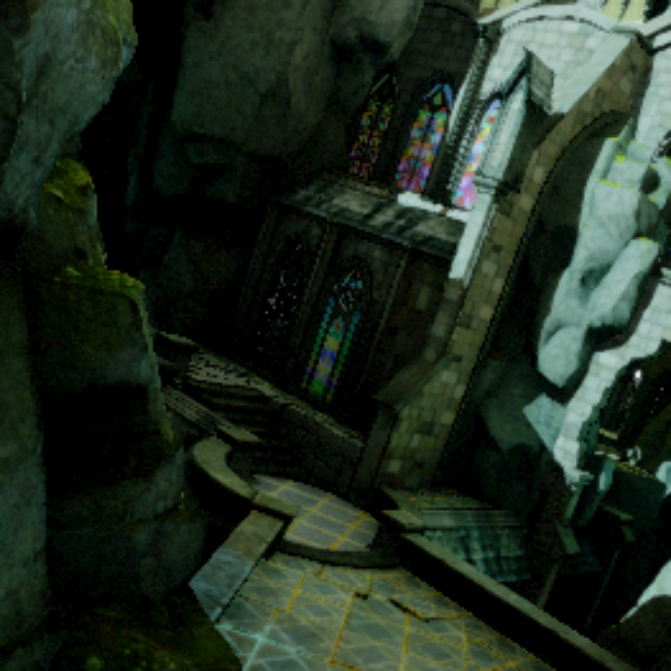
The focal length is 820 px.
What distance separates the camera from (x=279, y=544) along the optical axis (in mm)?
17828

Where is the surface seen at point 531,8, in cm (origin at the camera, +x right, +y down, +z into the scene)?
(679, -1093, 2817)

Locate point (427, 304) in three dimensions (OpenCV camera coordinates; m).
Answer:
(2.80, -0.83, 24.14)

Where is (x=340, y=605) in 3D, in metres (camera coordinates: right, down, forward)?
(0.14, 5.29, 15.61)

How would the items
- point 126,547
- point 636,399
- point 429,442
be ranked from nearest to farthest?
1. point 126,547
2. point 429,442
3. point 636,399

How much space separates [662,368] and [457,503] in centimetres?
1996

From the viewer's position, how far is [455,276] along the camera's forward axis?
22.7 meters

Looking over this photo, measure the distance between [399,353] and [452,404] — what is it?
228 centimetres

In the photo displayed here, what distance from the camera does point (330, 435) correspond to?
23.9 metres

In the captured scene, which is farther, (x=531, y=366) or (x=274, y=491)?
(x=531, y=366)

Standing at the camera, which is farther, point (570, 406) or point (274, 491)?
point (570, 406)

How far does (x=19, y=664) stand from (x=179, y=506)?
332 cm

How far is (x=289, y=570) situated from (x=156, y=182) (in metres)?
17.4

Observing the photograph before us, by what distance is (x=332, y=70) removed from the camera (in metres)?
29.4

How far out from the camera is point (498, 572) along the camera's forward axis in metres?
23.0

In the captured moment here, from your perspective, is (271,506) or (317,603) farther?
(271,506)

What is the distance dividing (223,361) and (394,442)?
349 inches

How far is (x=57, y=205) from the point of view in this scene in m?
11.3

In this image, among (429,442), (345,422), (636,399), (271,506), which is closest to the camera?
(271,506)

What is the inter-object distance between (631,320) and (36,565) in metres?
18.6

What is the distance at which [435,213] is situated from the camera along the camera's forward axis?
2581 centimetres

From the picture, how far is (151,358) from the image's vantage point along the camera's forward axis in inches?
439

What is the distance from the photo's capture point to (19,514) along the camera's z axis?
911cm
